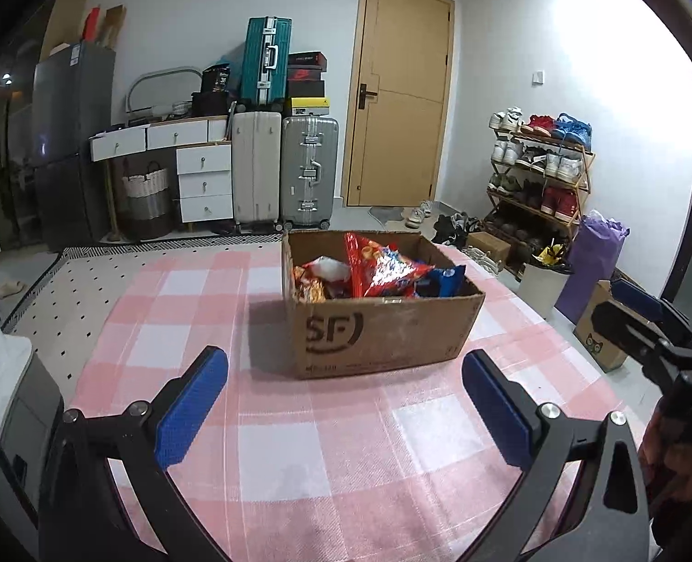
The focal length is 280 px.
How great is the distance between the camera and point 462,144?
258.6cm

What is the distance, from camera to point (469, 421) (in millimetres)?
297

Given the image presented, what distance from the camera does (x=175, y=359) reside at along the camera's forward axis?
330 millimetres

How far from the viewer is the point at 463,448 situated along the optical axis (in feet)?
0.871

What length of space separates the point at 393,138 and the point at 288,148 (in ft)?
4.100

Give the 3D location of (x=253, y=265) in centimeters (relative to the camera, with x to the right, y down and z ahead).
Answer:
(-19.6, -3.2, 57.7)

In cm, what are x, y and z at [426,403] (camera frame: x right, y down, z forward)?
(10.2, 15.6, 32.4)

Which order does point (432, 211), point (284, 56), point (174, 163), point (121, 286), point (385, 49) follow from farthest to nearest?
point (432, 211) → point (385, 49) → point (174, 163) → point (284, 56) → point (121, 286)

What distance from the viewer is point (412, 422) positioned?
0.980ft

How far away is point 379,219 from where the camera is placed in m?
2.645

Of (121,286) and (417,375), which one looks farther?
(121,286)

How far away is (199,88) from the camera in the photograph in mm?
1700

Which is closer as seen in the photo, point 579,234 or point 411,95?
point 579,234

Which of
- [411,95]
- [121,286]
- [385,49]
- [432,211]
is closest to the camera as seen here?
[121,286]

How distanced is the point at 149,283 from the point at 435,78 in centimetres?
308.5

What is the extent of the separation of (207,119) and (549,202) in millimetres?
2442

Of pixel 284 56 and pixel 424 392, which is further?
pixel 284 56

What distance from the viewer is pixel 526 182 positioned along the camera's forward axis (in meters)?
1.772

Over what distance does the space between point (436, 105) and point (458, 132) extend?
393mm

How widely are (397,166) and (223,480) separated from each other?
9.602 feet

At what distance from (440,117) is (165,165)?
269.4 centimetres

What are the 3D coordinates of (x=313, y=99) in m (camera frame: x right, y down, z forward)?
(-0.240, -1.327, 1.754)

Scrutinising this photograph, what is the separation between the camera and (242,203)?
1.930 meters
